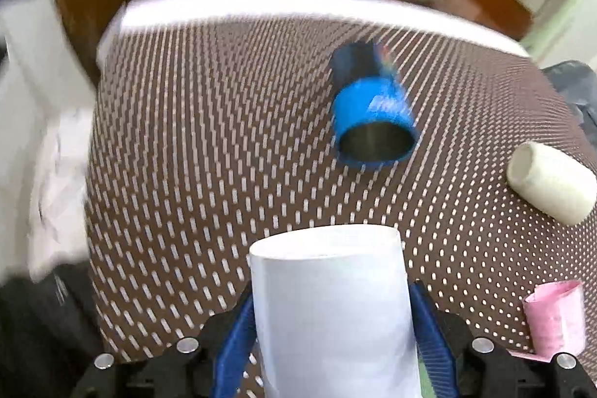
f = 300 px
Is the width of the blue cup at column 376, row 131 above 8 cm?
No
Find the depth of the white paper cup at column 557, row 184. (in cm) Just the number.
25.9
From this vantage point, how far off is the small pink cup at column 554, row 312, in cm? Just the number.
20.2
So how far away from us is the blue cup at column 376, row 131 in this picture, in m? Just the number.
0.223
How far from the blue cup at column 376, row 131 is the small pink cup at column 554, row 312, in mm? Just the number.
221
